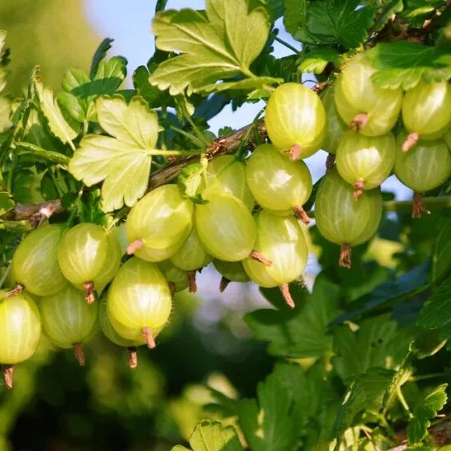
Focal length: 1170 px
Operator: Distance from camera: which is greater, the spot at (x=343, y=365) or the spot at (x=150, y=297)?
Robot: The spot at (x=343, y=365)
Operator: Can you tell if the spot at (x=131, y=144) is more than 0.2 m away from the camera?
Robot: Yes
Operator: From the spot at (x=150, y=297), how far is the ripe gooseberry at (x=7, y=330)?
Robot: Approx. 0.041 m
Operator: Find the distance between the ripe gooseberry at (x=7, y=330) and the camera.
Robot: Approx. 0.324 m
